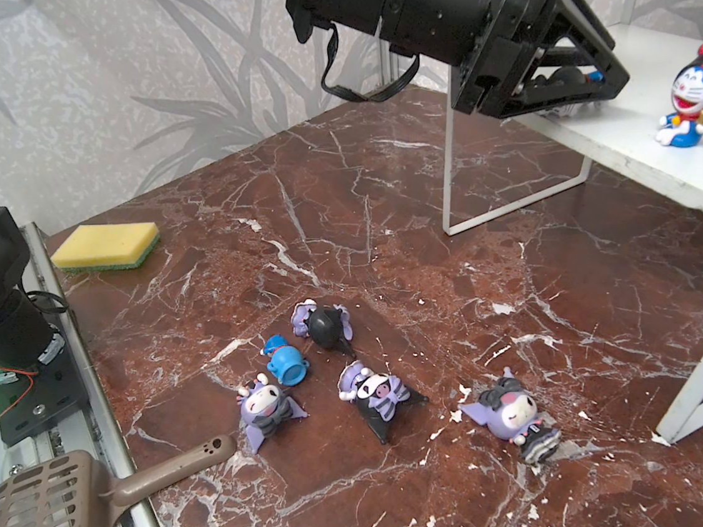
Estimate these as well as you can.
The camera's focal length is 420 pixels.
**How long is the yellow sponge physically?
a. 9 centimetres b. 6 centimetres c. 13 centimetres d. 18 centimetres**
c.

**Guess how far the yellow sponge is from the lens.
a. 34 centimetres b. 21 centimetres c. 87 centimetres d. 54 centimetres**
d.

